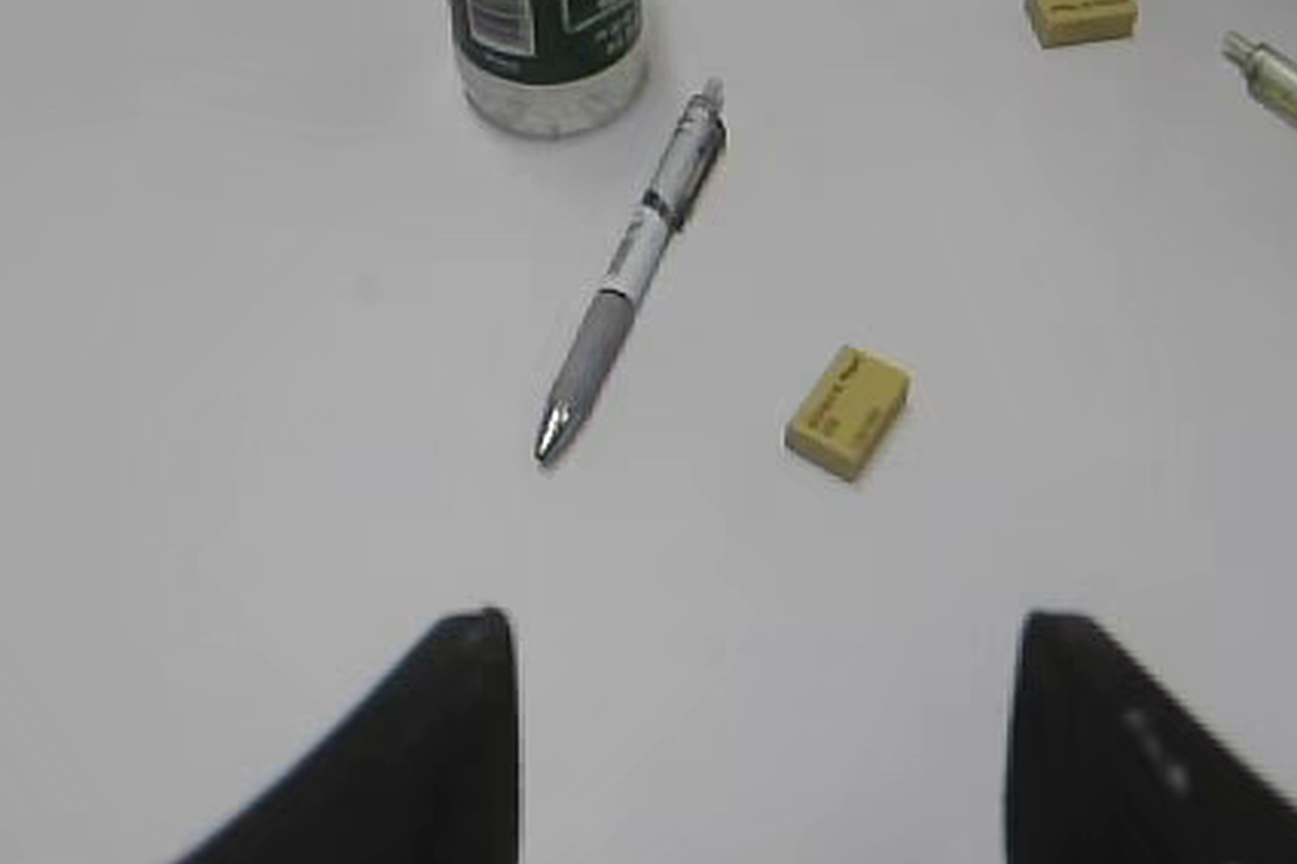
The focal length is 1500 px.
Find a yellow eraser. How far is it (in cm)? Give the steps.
Position in the image: (859, 395)
Opposite edges: (816, 461), (881, 361)
Size in the image = √((881 − 816)² + (461 − 361)²) = 119 px
Real size ≈ 3.4 cm
Distance from the camera = focal length × real size / size in the image = 1500 × 3.4 / 119 = 42.9 cm
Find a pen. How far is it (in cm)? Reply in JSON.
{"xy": [1286, 90], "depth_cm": 48.3}
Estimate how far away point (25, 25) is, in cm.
50.0
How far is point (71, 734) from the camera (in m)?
0.35
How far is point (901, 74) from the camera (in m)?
0.49
